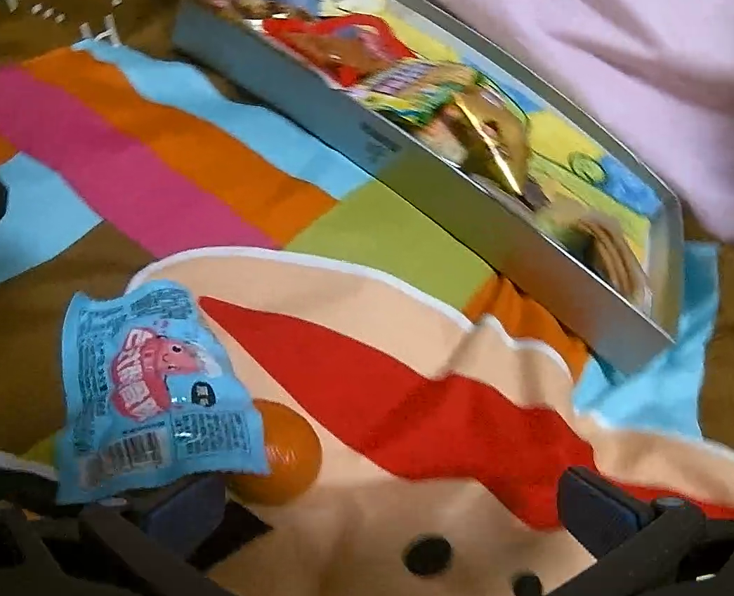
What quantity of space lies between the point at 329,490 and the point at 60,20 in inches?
12.30

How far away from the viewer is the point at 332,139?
10.65 inches

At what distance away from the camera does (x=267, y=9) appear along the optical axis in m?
0.302

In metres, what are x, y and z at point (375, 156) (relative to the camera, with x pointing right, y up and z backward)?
(0.004, 0.073, -0.262)

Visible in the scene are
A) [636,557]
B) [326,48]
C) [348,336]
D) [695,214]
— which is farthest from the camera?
[695,214]

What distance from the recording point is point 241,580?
5.35 inches

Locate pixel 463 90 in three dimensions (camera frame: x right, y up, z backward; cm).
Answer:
(5.5, 12.4, -29.0)

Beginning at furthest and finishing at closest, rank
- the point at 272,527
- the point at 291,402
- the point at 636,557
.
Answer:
the point at 291,402
the point at 272,527
the point at 636,557

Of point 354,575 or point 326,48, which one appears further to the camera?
point 326,48

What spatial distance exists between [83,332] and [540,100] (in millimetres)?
413

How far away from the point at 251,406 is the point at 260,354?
0.045 metres

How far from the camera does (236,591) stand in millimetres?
132

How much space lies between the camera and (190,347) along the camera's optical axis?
0.553 feet

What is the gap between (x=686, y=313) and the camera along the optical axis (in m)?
0.285

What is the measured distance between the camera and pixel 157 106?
0.243 meters

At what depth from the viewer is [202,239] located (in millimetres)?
215

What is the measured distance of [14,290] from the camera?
6.48 inches

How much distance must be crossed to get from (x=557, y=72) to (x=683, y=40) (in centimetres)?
13.5

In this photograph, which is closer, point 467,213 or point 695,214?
point 467,213

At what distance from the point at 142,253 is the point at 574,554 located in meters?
0.200

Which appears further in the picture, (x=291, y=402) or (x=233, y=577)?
(x=291, y=402)

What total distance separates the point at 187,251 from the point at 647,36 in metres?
0.441

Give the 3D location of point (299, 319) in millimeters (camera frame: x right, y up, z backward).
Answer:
(-27, -8, -211)
